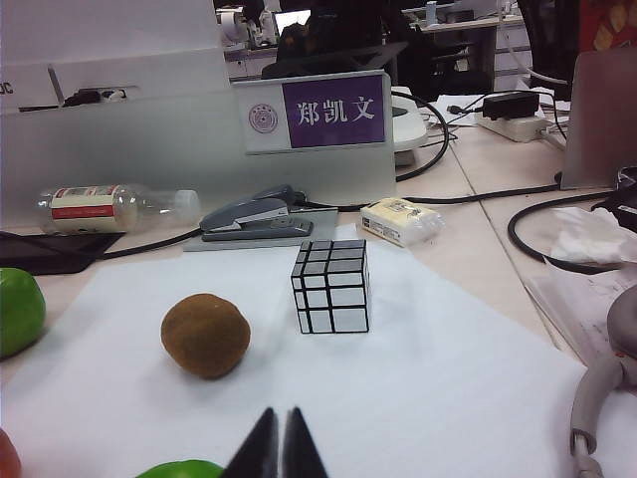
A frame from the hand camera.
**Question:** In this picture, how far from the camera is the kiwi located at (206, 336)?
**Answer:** about 32.8 cm

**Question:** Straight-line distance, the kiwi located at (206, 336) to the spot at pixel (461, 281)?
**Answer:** about 23.6 cm

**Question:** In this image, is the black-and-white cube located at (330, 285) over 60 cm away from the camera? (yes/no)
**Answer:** no

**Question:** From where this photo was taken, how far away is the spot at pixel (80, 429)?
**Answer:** about 31.7 cm

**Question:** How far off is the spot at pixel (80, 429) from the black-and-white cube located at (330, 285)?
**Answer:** about 20.4 cm

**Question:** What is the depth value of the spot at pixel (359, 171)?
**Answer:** about 59.0 cm

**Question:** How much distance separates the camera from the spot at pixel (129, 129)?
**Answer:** about 60.1 cm

